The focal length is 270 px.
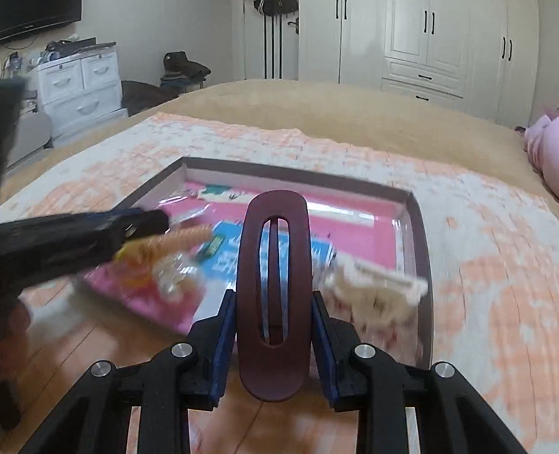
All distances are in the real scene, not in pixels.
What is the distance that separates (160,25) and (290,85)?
1.558m

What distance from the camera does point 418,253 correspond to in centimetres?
22.1

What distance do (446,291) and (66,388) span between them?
0.325 m

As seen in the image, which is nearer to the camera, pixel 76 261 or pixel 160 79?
pixel 76 261

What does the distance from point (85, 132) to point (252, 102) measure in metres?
1.031

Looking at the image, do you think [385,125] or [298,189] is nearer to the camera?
[298,189]

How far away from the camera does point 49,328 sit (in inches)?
6.45

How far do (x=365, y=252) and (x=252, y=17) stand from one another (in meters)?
3.412

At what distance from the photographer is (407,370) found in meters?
0.070

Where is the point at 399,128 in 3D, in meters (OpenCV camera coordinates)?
(0.333, -0.272, 0.668)

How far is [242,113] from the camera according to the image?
0.705 metres

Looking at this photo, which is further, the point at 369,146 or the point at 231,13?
the point at 231,13

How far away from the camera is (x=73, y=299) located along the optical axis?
19.7cm

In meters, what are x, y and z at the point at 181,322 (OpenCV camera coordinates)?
(-0.075, 0.074, 0.192)

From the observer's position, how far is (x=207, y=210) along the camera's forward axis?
0.998 ft

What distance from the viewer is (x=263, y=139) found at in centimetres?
50.2

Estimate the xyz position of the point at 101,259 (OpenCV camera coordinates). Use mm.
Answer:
(-82, 14, 105)

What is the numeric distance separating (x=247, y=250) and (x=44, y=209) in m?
0.405

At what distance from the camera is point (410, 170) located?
0.423m

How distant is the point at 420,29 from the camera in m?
1.672

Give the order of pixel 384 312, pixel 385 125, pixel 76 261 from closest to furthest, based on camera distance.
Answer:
pixel 76 261
pixel 384 312
pixel 385 125

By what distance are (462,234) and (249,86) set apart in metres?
1.213

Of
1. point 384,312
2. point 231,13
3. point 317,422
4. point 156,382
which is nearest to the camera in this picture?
point 156,382
